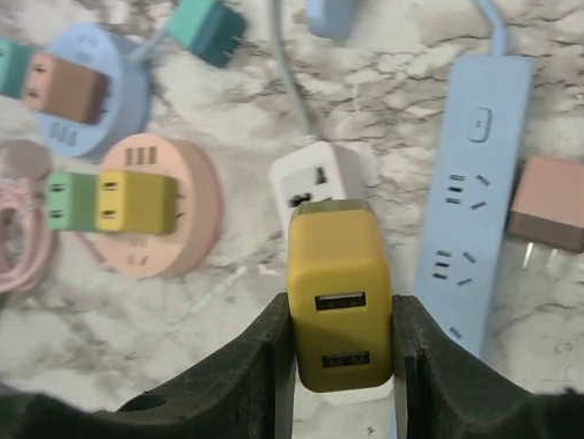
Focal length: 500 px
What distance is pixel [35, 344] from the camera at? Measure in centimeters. 50.6 centimeters
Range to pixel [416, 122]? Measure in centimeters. 30.8 centimeters
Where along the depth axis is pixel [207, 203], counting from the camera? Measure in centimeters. 37.7 centimeters
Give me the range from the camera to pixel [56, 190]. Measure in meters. 0.374 meters
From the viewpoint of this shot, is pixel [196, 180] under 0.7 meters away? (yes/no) yes
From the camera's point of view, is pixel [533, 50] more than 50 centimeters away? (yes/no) no
